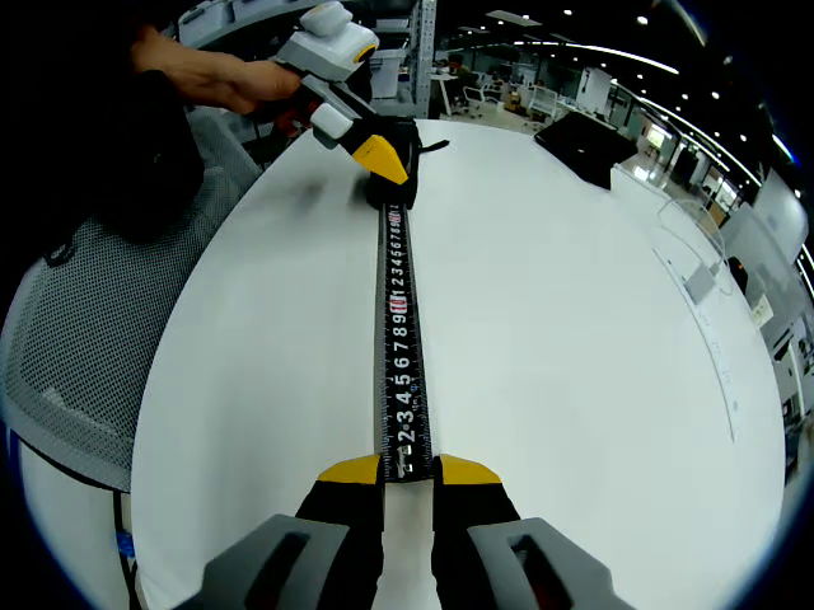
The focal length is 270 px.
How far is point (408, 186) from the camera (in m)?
0.221
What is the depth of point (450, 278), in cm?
19.7
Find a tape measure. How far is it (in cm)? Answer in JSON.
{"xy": [402, 388], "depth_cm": 12.8}
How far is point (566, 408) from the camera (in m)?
0.145
